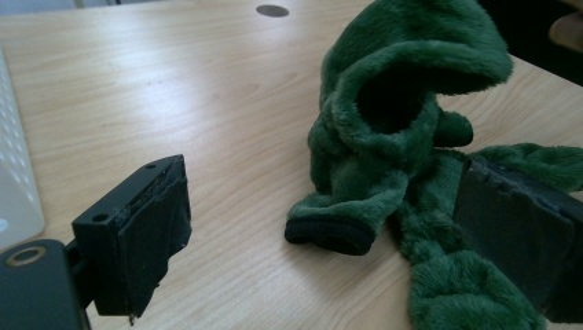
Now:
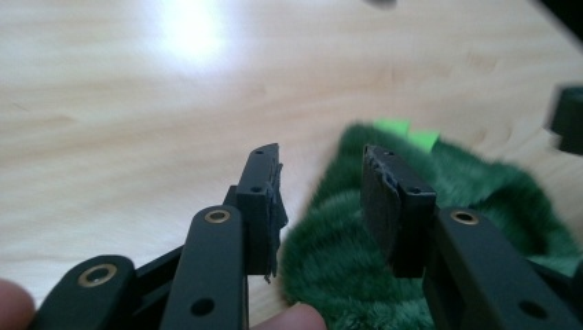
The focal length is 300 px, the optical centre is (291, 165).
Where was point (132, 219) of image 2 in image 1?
[154, 109]
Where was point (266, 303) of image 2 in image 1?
[227, 128]
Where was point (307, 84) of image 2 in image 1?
[235, 55]
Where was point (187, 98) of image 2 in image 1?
[170, 68]
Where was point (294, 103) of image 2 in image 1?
[229, 62]
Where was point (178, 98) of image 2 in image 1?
[165, 69]
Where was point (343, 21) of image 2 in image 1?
[254, 27]
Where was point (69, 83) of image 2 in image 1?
[109, 71]
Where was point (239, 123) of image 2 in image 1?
[200, 73]
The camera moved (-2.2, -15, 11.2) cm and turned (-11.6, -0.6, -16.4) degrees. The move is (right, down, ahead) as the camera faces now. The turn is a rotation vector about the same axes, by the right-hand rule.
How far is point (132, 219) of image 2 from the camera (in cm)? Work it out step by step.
Match in image 1: (154, 109)
Lens distortion: small
With the camera's turn undone = (154, 109) rotated by (11.6, 0.6, 16.4) degrees = (180, 4)
Disparity in y = 4 − 219 = -215 px
Pixels from centre = 4 − 165 = -161 px
Depth = (focal length × move down − pixels from centre × move ahead) ÷ disparity = (300 × (-15) − (-161) × 11.2) ÷ (-215) = (-4500 − (-1803.2)) ÷ (-215) = -2696.8 ÷ (-215) = 12.5 cm
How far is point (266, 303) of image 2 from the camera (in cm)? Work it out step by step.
Match in image 1: (227, 128)
Lens distortion: small
With the camera's turn undone = (227, 128) rotated by (11.6, 0.6, 16.4) degrees = (250, 47)
Disparity in y = 47 − 303 = -256 px
Pixels from centre = 47 − 165 = -118 px
Depth = (focal length × move down − pixels from centre × move ahead) ÷ disparity = (300 × (-15) − (-118) × 11.2) ÷ (-256) = (-4500 − (-1321.6)) ÷ (-256) = -3178.4 ÷ (-256) = 12.4 cm
